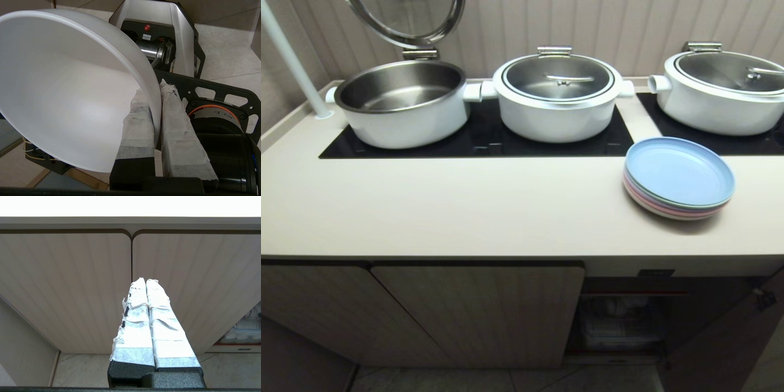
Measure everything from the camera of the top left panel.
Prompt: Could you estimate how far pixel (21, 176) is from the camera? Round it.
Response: Somewhere near 2.91 m.

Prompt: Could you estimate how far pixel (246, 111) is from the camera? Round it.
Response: Somewhere near 0.29 m.

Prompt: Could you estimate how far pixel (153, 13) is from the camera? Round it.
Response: Somewhere near 0.81 m.

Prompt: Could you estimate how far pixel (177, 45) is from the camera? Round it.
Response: Somewhere near 0.82 m.

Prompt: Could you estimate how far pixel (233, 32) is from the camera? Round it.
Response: Somewhere near 0.90 m.

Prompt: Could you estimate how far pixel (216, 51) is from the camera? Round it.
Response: Somewhere near 0.98 m.

